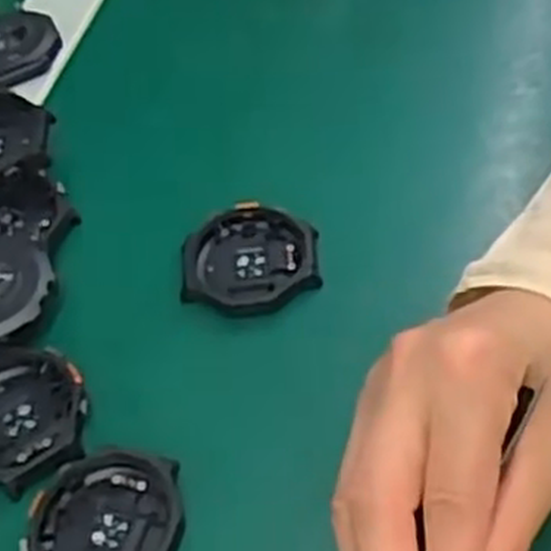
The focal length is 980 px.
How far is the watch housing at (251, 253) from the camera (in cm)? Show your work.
Endpoints: (180, 259), (317, 259)
Actual size ≈ 5.5 cm
Apparent size = 317 − 180 = 137 px
Depth = focal length × actual size / apparent size = 980 × 5.5 / 137 = 39.3 cm
